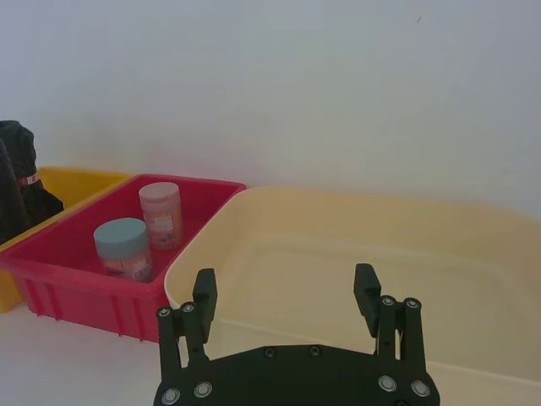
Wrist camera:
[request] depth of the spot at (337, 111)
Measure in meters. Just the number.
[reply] 0.397
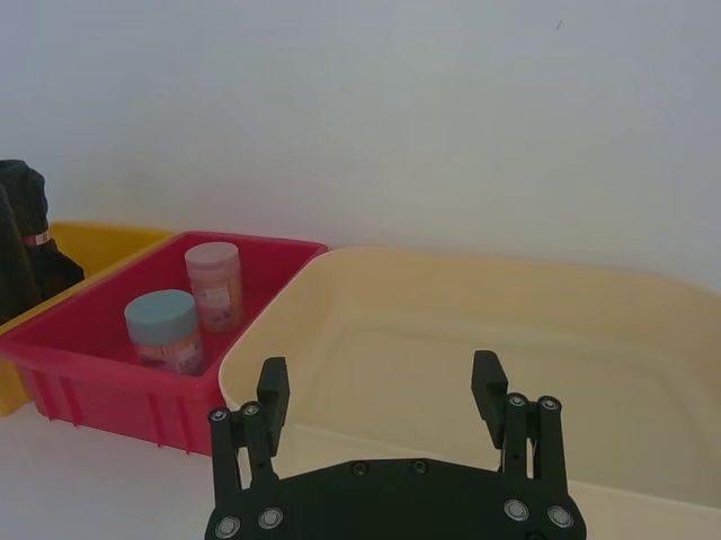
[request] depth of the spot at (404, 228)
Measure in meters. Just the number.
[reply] 0.448
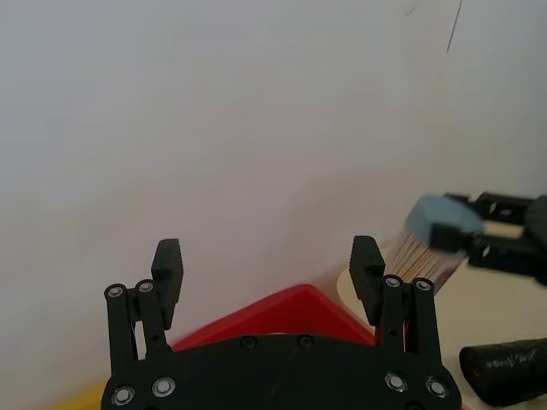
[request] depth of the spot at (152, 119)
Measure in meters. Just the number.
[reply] 0.297
